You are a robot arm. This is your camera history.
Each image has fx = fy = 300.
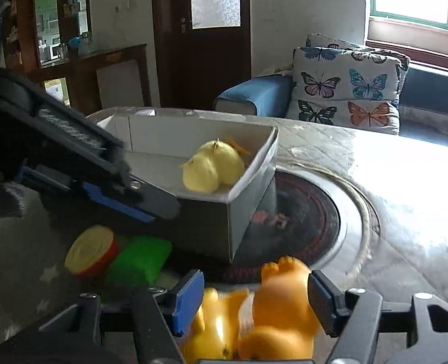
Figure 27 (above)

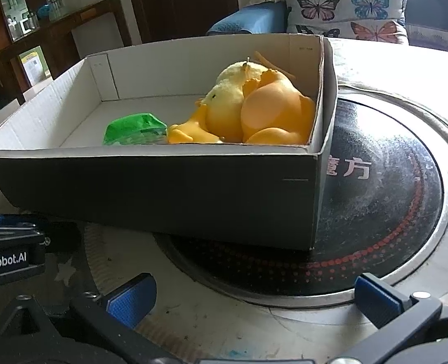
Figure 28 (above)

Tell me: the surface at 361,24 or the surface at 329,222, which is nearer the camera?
the surface at 329,222

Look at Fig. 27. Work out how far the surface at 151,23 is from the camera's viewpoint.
89.9 inches

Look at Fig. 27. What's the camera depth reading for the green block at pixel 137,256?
10.1 inches

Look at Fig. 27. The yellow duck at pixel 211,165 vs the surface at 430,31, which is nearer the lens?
the yellow duck at pixel 211,165

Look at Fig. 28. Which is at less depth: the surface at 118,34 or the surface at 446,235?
the surface at 446,235

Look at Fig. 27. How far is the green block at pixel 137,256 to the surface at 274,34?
78.5 inches

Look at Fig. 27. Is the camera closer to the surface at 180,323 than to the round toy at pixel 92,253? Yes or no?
yes

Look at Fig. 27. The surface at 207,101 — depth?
101.9 inches

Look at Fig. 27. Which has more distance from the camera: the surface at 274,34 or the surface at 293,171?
the surface at 274,34

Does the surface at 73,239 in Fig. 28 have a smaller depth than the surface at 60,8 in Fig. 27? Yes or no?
yes

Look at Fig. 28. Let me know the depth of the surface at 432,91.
11.2 inches

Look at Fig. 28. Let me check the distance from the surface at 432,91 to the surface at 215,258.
12.1 inches

